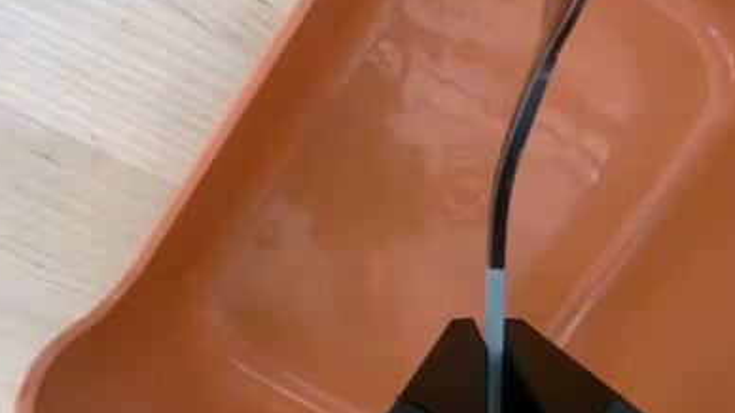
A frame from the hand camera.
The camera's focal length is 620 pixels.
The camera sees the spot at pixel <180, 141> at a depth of 19 cm.
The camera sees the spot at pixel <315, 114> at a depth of 19 cm.
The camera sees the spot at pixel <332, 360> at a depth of 21 cm.
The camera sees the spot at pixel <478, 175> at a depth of 20 cm.
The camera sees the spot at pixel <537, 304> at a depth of 20 cm.
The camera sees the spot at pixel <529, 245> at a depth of 20 cm.
